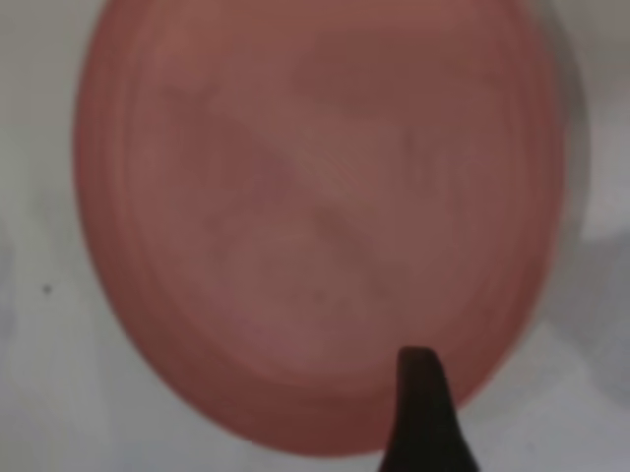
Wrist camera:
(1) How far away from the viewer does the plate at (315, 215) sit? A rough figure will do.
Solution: ~229 mm
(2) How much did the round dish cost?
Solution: Can't tell from the photo.
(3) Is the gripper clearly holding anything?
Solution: Nothing that can be seen.
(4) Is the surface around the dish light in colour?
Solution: Yes, the surface is a pale grey or white.
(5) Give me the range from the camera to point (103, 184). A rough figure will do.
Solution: ~277 mm
